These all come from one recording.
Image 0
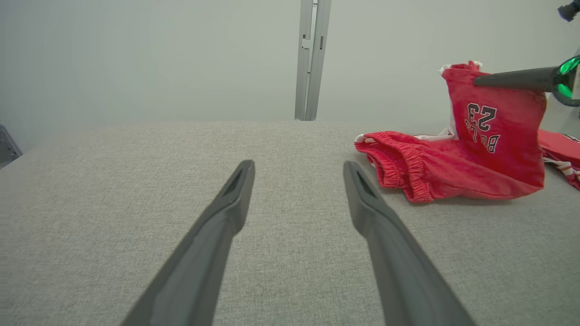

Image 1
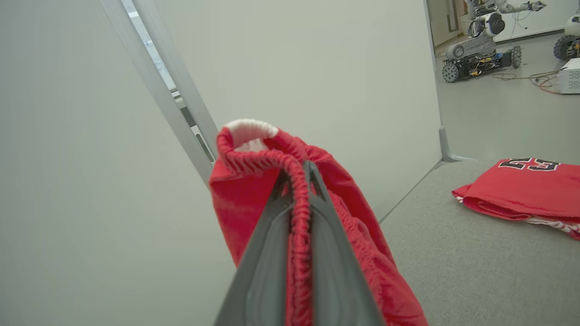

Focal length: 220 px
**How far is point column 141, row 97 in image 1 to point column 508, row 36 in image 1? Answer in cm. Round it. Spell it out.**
three hundred thirty centimetres

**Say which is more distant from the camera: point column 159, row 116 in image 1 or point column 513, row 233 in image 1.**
point column 159, row 116 in image 1

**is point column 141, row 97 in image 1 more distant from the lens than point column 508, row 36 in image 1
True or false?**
false

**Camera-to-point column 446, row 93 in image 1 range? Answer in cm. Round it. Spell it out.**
two hundred eleven centimetres

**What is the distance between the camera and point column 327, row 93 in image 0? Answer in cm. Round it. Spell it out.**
seventy-four centimetres

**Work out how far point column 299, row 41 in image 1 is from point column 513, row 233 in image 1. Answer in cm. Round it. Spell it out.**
sixty-one centimetres

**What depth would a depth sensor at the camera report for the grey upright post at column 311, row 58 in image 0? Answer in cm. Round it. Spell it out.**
sixty-seven centimetres

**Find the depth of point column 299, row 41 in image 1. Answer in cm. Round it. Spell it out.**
sixty centimetres

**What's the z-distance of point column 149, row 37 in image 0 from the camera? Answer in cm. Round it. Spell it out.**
sixty centimetres

